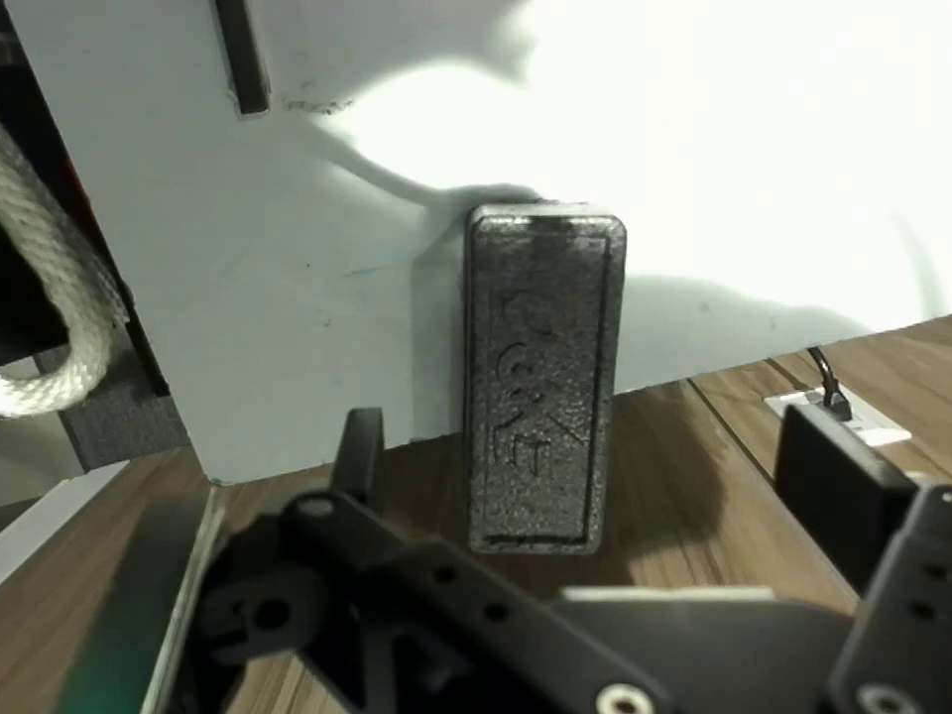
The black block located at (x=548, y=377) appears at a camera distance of 24.2 centimetres.
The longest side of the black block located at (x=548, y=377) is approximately 12.4 centimetres.
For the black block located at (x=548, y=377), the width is 4.9 centimetres.
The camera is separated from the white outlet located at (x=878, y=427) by 70.9 centimetres.
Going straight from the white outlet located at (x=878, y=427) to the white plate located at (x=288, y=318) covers 64.8 centimetres.
